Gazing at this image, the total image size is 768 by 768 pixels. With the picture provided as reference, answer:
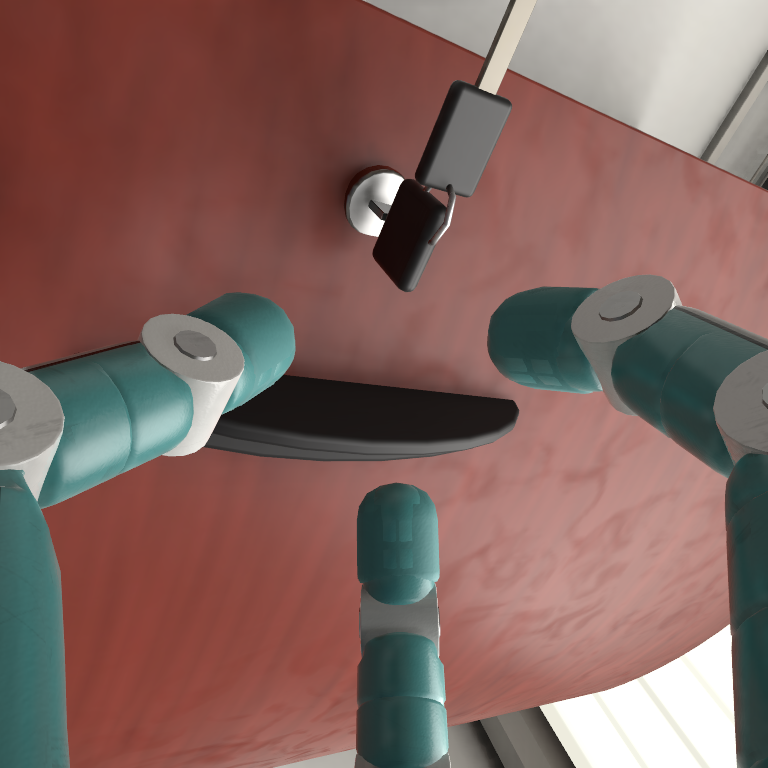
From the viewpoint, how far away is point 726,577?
1.487ft

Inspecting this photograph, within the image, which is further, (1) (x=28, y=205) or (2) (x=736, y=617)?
(1) (x=28, y=205)

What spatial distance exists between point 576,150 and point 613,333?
0.159 metres

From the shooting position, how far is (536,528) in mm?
316

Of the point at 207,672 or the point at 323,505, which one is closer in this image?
the point at 323,505

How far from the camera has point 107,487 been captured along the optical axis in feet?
0.666

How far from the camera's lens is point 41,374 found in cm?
8.3

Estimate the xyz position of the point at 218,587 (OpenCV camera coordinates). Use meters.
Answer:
(-0.061, 0.075, 0.246)

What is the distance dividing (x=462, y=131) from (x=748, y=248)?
0.199 metres

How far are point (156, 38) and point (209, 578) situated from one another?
173 millimetres

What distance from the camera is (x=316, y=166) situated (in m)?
0.191

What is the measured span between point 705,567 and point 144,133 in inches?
16.19

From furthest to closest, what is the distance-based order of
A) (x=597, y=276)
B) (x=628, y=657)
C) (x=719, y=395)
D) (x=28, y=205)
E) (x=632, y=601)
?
(x=628, y=657) → (x=632, y=601) → (x=597, y=276) → (x=28, y=205) → (x=719, y=395)

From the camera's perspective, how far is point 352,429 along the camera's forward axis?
0.202m

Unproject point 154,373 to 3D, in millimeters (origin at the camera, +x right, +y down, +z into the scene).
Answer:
(-32, -1, 92)

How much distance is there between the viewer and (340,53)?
18.5cm

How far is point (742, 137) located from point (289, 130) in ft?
2.265

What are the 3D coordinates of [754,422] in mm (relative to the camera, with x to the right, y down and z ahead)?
(40, 4, 73)

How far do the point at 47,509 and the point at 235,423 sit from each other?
0.066 m

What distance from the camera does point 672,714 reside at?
0.776 m

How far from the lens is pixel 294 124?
185 mm

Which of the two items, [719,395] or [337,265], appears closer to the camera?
[719,395]

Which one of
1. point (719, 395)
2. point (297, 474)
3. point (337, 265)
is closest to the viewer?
point (719, 395)
